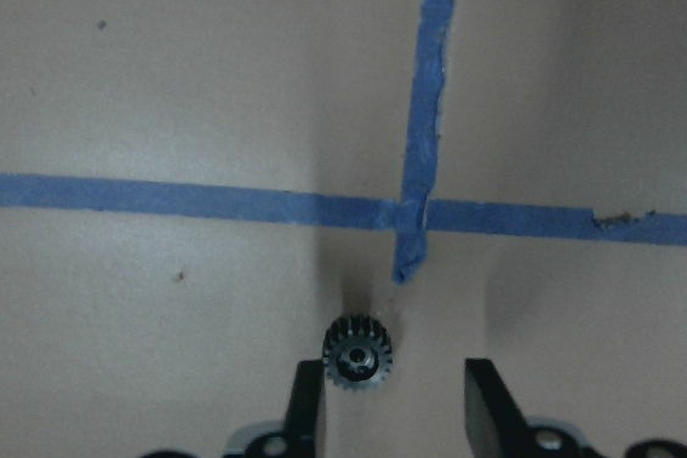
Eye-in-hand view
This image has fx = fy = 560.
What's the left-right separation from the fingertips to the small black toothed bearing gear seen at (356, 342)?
1.1 centimeters left to line up with the small black toothed bearing gear seen at (356, 342).

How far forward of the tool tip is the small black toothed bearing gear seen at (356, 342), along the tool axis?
1.1 centimeters ahead.

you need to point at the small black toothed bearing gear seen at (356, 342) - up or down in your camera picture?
Needs to go up.

